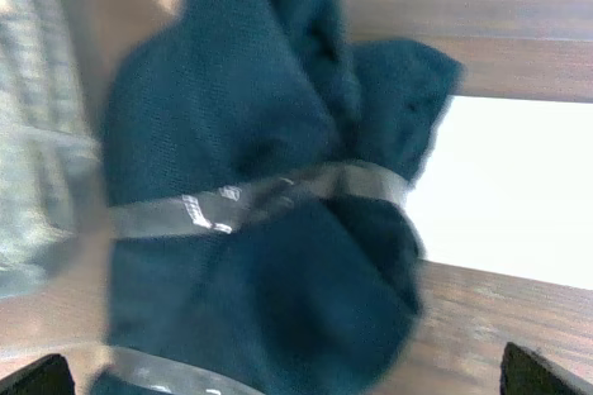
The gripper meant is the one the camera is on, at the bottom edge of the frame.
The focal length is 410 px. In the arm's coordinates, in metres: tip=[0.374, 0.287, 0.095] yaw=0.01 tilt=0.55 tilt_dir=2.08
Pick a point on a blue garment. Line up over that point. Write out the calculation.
Blue garment: pixel (278, 303)
Spot straight below the gripper: (289, 353)
Error right in the image ~ -0.004 m
Error up in the image ~ 0.014 m
Image right, in the arm's axes = (cos(yaw), sin(yaw)) = (cos(0.01), sin(0.01)) = (1.000, 0.010)
Image up, in the arm's axes = (-sin(yaw), cos(yaw)) = (-0.010, 1.000)
Move = error right * image right + error up * image up = -0.004 * (1.000, 0.010) + 0.014 * (-0.010, 1.000) = (-0.004, 0.014) m
Target = tip + move = (0.374, 0.287) + (-0.004, 0.014) = (0.370, 0.301) m
Length of the move = sqrt((-0.004)**2 + 0.014**2) = 0.015 m
Lined up already (within 0.02 m)? 0.015 < 0.02, so yes
